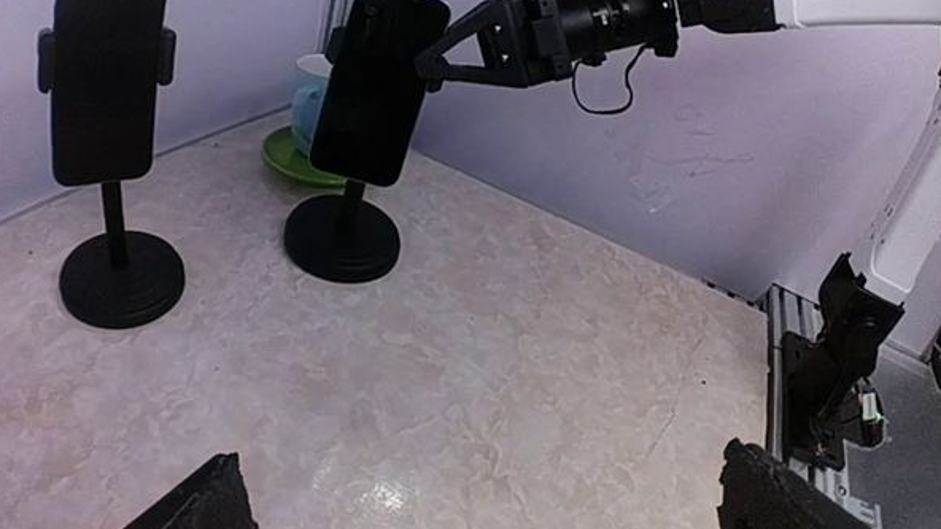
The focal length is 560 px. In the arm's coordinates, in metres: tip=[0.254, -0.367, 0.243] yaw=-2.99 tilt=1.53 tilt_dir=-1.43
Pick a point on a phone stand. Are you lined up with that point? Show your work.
Phone stand: at (121, 280)
Where the gripper would land, going straight down: below the image
Error right in the image ≈ -0.242 m
Error up in the image ≈ 0.254 m
Image right, in the arm's axes = (cos(yaw), sin(yaw)) = (cos(-2.99), sin(-2.99)) = (-0.989, -0.151)
Image up, in the arm's axes = (-sin(yaw), cos(yaw)) = (0.151, -0.989)
Move = error right × image right + error up × image up = -0.242 × (-0.989, -0.151) + 0.254 × (0.151, -0.989) = (0.278, -0.215) m
Goal = tip + move = (0.254, -0.367) + (0.278, -0.215) = (0.532, -0.582) m
Length of the move = √(0.278² + (-0.215)²) = 0.351 m
Lined up (within 0.02 m)? 0.351 ≥ 0.02, so no
